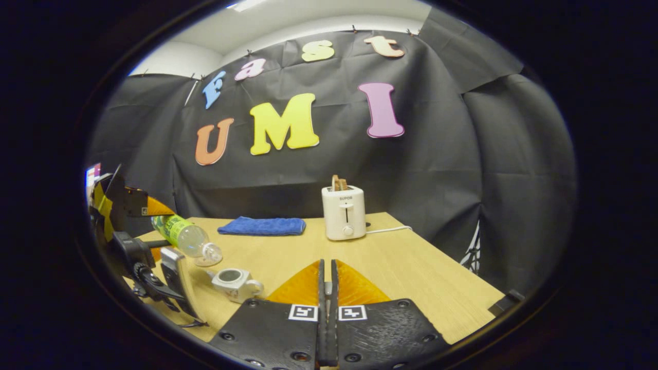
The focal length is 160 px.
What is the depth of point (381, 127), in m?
0.613
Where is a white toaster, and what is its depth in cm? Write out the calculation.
Pixel: (343, 204)
Endpoints: (324, 214), (364, 211)
Size in pixels = sqrt((364 - 324)^2 + (214 - 211)^2) = 40 px
Actual size: about 12.0 cm
Distance = focal length * actual size / size in pixels = 160 * 12.0 / 40 = 48.0 cm
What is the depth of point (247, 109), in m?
0.734
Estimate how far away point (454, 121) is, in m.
0.528
